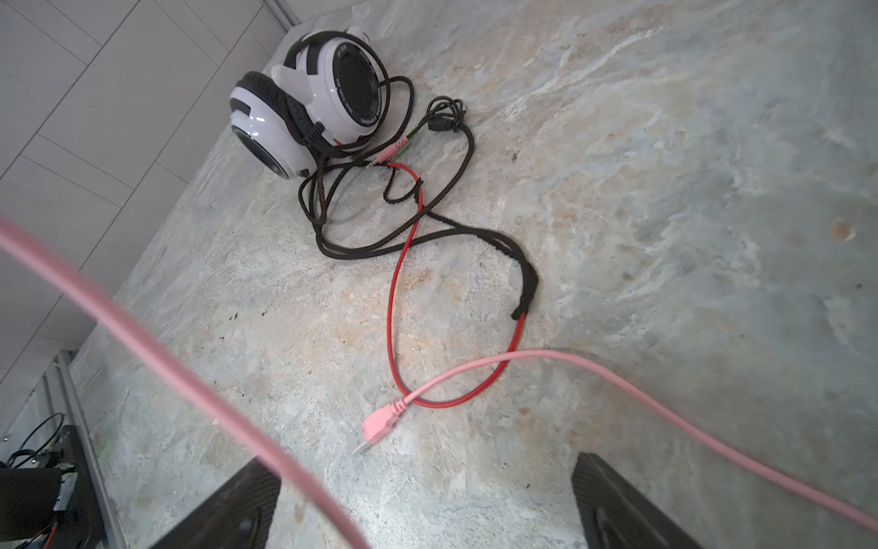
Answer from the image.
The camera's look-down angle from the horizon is 54°.
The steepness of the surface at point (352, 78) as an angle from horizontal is 87°.
